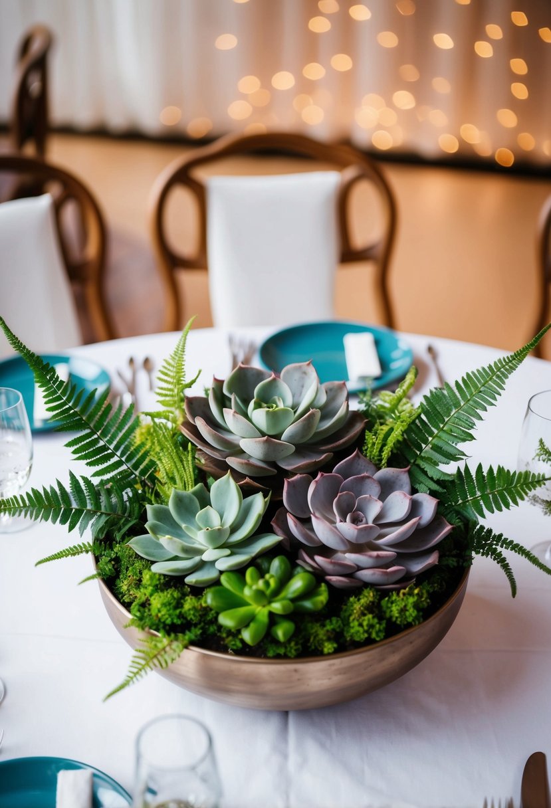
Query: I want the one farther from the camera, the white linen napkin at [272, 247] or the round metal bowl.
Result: white linen napkin
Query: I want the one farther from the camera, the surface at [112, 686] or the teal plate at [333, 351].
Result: teal plate at [333, 351]
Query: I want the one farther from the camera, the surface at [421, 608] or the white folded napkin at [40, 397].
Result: white folded napkin at [40, 397]
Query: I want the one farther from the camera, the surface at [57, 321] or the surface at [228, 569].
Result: surface at [57, 321]
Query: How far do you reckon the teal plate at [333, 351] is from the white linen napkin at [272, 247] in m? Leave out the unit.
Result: 0.45
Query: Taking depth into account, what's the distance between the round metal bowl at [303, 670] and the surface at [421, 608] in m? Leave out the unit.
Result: 0.14
